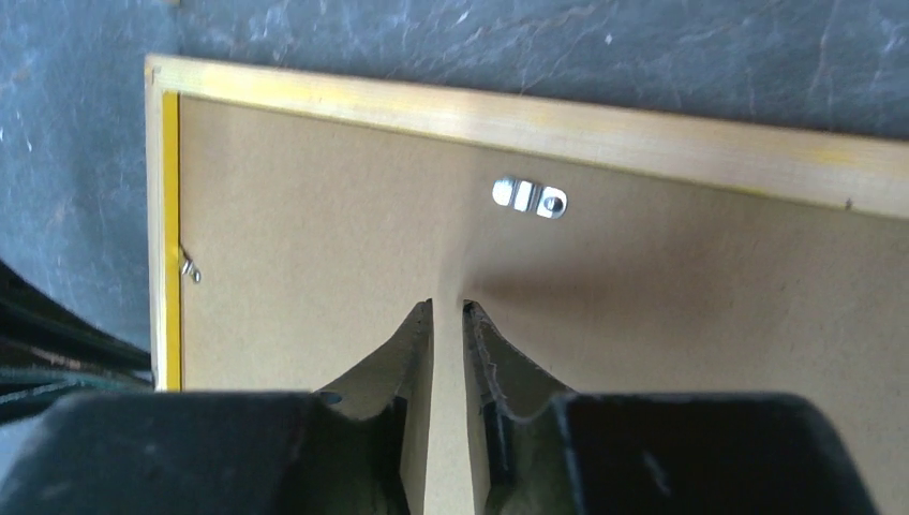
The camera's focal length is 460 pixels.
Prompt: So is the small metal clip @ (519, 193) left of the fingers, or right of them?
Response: right

